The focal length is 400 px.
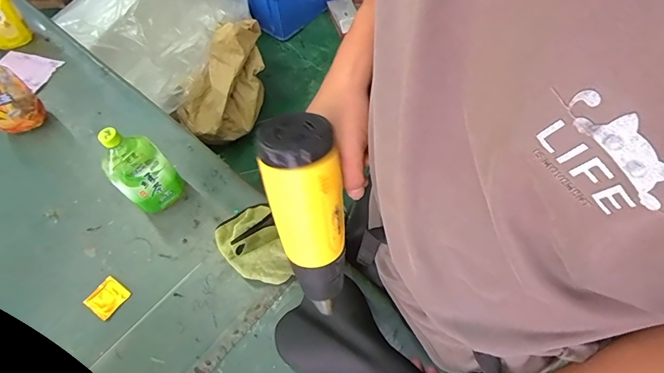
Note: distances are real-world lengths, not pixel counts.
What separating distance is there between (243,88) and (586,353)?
1.454 metres

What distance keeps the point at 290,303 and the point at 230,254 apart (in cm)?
13.5

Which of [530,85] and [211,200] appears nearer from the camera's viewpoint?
[530,85]

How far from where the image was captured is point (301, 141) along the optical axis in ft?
1.109

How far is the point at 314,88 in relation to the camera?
1.843 m

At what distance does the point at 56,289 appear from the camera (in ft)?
2.454

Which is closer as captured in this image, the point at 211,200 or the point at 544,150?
the point at 544,150

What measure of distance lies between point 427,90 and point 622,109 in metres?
0.116

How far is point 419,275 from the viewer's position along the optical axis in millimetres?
354

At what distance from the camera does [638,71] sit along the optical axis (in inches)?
5.14

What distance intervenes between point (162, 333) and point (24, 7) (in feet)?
3.814

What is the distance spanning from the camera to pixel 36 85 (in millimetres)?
1015

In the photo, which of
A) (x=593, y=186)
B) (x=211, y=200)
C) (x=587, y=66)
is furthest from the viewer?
(x=211, y=200)

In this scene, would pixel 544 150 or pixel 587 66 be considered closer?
pixel 587 66

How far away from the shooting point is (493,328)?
370 millimetres

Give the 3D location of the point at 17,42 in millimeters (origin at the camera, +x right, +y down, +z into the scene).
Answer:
(-860, -395, 1080)

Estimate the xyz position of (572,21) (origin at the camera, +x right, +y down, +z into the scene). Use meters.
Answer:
(0.084, -0.057, 0.138)

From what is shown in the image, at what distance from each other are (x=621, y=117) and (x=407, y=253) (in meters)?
0.231

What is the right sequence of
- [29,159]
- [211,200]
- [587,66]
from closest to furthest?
[587,66] → [211,200] → [29,159]

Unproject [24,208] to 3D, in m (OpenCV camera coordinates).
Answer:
(-0.655, 0.047, 0.842)

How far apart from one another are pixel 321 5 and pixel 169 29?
767 millimetres

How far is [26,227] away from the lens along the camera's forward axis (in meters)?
0.816

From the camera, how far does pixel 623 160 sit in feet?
0.484
